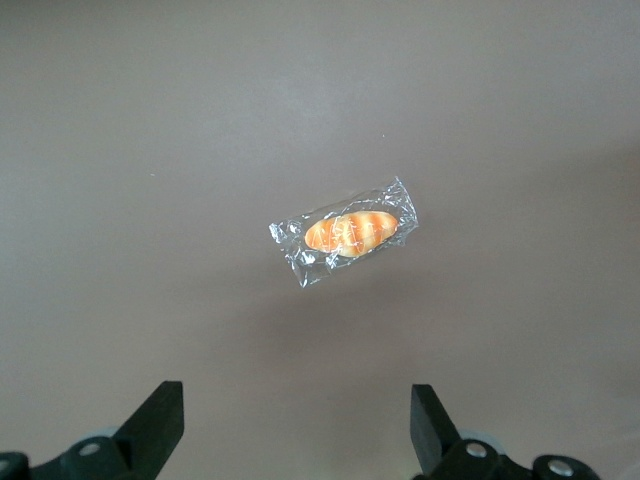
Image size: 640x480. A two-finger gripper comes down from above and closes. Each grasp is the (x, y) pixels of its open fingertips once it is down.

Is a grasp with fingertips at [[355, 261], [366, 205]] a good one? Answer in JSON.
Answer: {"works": true}

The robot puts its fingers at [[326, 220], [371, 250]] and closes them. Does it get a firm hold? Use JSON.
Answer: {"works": false, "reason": "finger_hits_object"}

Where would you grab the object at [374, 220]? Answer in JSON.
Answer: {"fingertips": [[343, 205], [350, 263]]}

